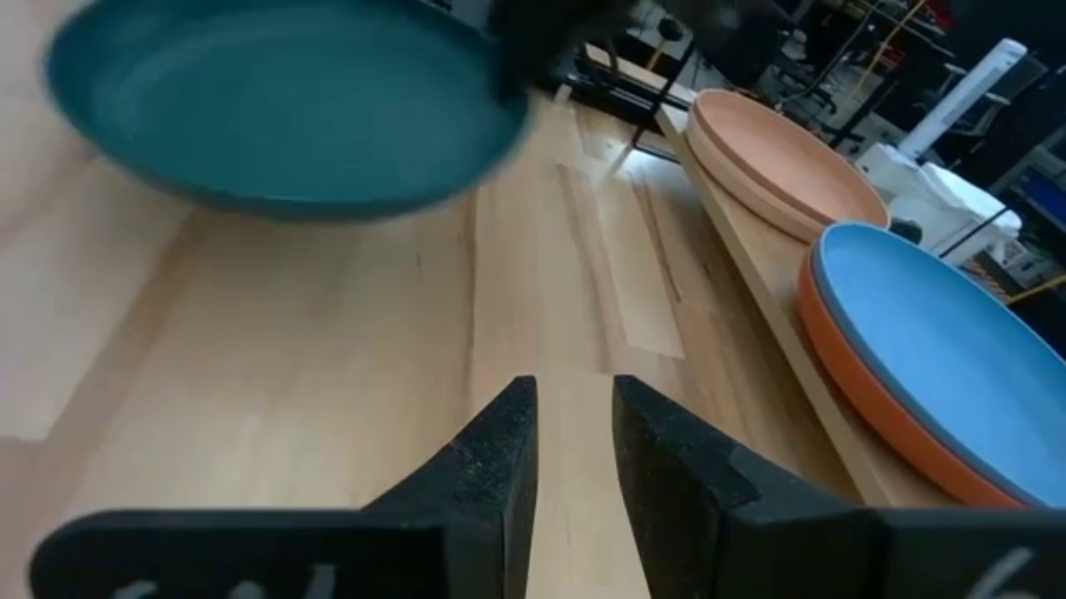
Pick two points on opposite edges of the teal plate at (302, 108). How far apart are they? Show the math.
Actual span ~ 19.4 cm
Edge pixels: (62, 109), (528, 109)
Span in pixels = 528 - 62 = 466 px
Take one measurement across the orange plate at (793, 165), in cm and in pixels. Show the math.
Actual span ~ 17.4 cm
Edge pixels: (697, 100), (884, 225)
Span in pixels = sqrt((884 - 697)**2 + (225 - 100)**2) = 225 px
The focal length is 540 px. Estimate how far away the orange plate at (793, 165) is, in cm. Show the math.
Depth = focal length * actual span / span in pixels = 540 * 17.4 / 225 = 41.8 cm
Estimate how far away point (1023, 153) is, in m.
3.42
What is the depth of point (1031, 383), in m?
0.32
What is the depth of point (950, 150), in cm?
375.1
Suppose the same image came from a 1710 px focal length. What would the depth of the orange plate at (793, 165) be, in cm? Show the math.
Depth = focal length * actual span / span in pixels = 1710 * 17.4 / 225 = 132.2 cm
